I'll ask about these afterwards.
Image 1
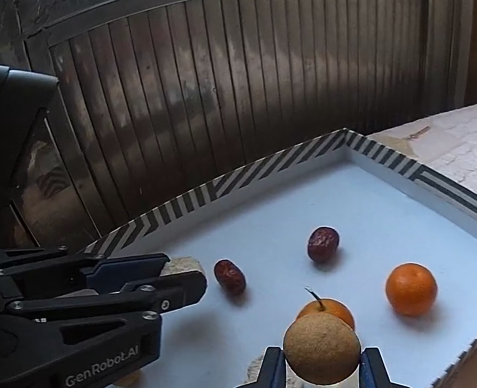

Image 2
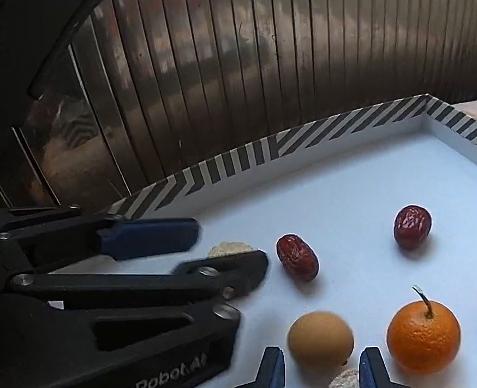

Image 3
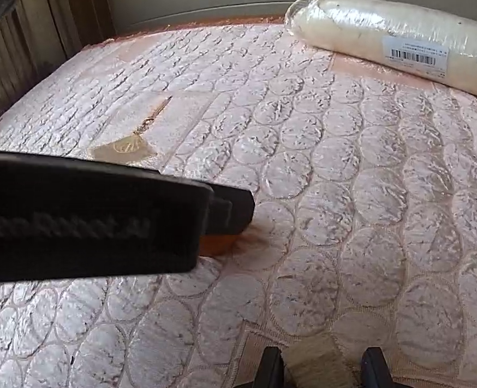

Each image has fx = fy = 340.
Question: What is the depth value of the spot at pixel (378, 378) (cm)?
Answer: approximately 8.2 cm

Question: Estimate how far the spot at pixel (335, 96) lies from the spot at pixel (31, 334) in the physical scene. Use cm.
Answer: approximately 26.9 cm

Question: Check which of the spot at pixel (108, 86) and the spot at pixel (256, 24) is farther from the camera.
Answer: the spot at pixel (256, 24)

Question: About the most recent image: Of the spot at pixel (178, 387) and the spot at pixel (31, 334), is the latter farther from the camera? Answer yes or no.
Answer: yes

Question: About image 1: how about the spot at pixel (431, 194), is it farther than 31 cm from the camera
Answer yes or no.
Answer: no

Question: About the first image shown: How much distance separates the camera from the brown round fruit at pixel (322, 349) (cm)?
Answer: approximately 10.0 cm

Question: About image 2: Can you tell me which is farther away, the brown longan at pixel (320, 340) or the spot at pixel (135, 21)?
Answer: the spot at pixel (135, 21)

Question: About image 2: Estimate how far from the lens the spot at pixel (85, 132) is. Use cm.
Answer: approximately 30.5 cm

